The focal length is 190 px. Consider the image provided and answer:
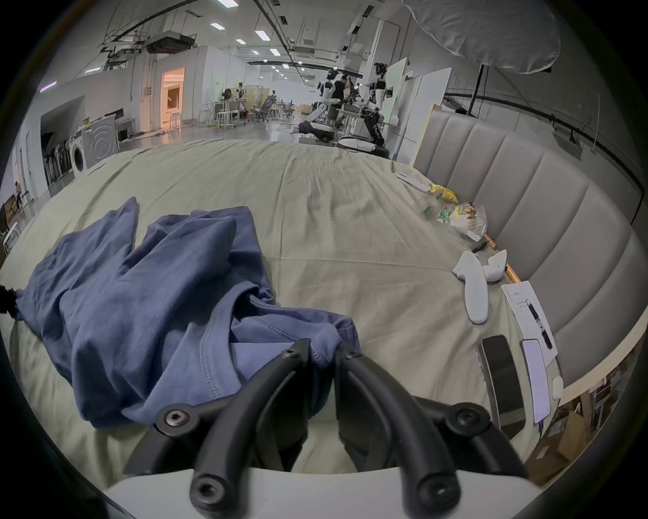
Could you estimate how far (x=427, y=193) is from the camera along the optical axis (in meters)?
0.57

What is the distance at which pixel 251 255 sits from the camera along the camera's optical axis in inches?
8.75

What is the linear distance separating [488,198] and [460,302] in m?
0.45

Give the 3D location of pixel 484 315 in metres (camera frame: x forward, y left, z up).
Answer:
(0.215, -0.242, -0.085)

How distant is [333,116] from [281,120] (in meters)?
2.93

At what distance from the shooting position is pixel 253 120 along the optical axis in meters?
4.85

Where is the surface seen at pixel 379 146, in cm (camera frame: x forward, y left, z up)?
(224.1, -74.1, 152.3)

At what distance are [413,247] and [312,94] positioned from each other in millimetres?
6846

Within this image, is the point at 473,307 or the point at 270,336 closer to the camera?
the point at 270,336

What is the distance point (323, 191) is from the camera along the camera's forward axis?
0.41 metres

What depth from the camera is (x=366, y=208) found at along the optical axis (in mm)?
386

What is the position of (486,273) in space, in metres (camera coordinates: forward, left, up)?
(0.292, -0.323, -0.028)

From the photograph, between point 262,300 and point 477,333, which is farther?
point 477,333

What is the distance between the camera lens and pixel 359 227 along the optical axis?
0.33 meters

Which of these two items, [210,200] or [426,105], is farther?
[426,105]

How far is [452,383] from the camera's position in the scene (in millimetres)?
152

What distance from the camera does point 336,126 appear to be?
11.995 feet

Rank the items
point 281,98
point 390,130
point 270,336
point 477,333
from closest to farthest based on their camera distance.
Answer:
point 270,336 → point 477,333 → point 390,130 → point 281,98

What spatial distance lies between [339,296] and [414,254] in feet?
0.56

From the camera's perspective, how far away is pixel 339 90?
274.6 centimetres

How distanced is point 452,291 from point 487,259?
0.24 meters

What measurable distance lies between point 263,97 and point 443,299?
7245mm

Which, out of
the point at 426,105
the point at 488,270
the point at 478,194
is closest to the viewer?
the point at 488,270
